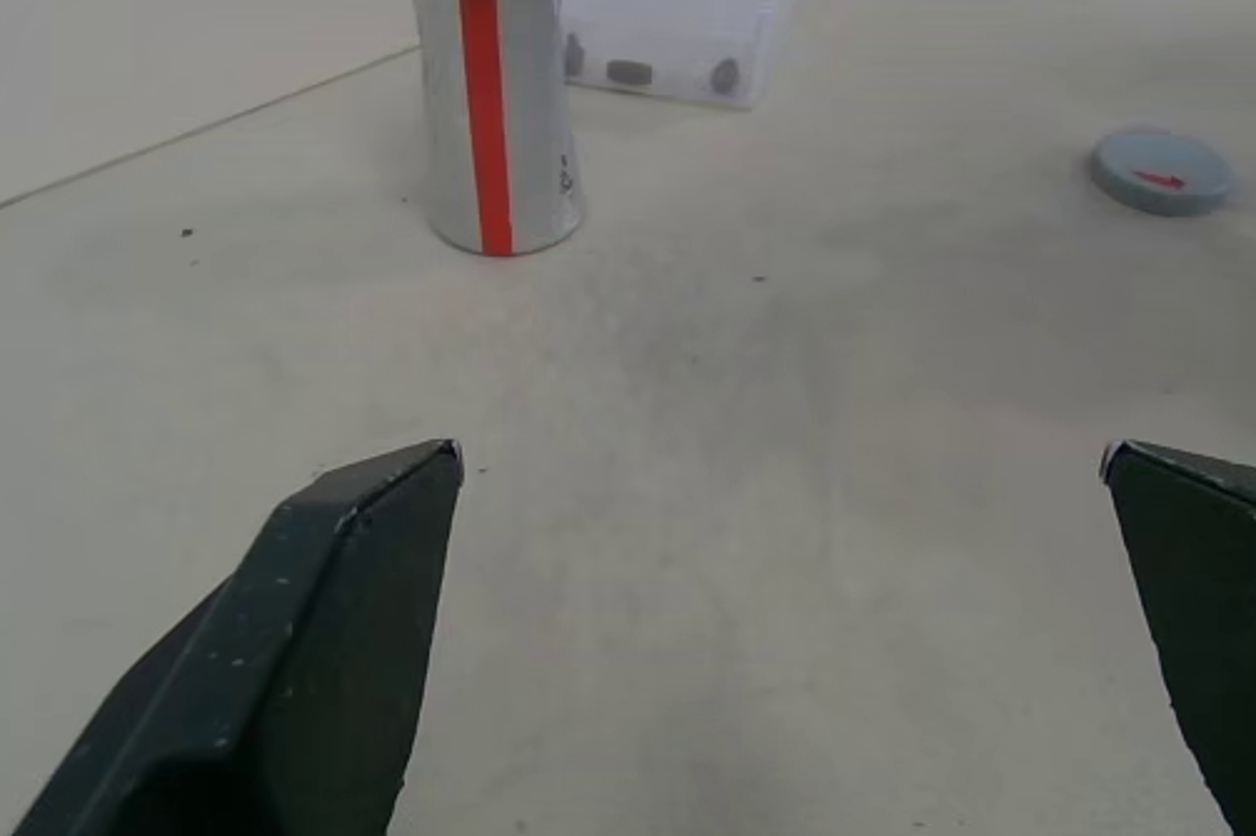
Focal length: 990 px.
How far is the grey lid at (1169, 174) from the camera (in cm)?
35.6
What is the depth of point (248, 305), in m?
0.288
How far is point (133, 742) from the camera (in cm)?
5.8
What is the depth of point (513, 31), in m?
0.267
